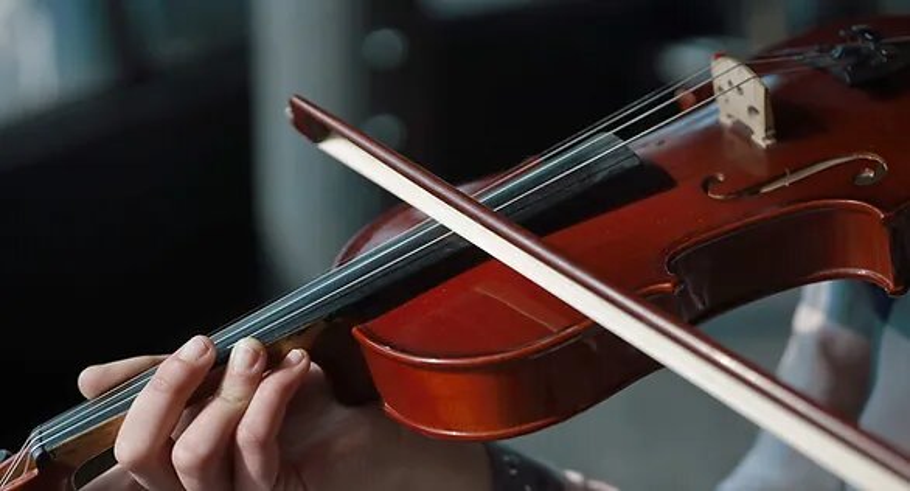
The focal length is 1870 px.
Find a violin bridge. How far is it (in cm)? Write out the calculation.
Location: (743, 100)
Edge pixels: (718, 55), (767, 145)
Span in the image = sqrt((767 - 718)**2 + (145 - 55)**2) = 102 px
Actual span ~ 3.6 cm
Distance = focal length * actual span / span in the image = 1870 * 3.6 / 102 = 66.0 cm
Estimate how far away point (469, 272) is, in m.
0.602
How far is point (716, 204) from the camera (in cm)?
61.7
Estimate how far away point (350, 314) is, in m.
0.593
